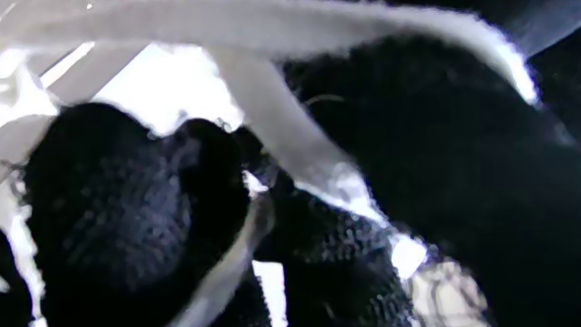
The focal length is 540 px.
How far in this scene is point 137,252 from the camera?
7.2cm

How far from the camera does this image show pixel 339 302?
0.115 m

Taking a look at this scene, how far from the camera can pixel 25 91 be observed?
4.17 inches

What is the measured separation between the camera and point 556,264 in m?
0.060

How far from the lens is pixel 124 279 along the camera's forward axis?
7.3cm

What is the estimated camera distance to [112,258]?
7.1 cm

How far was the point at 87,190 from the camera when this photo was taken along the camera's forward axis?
68 millimetres
